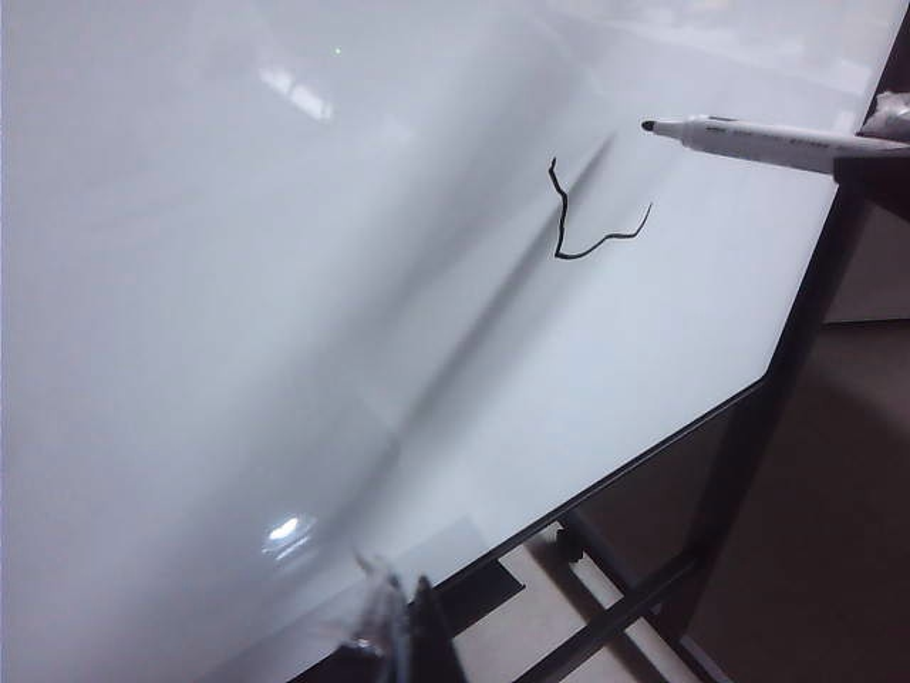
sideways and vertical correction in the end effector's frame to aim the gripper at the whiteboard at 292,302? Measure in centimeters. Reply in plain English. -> The gripper should go 6.2 cm left and 3.1 cm down.
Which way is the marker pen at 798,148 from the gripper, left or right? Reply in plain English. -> Right.
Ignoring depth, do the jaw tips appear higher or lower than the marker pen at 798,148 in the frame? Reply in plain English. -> In the frame, the jaw tips appear lower than the marker pen at 798,148.
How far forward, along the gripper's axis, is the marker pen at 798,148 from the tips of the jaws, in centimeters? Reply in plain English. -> 18.9 cm forward.
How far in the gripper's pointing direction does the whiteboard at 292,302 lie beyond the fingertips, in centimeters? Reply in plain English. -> The whiteboard at 292,302: 16.8 cm.
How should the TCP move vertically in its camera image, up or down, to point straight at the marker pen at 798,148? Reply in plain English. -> Camera frame says up.
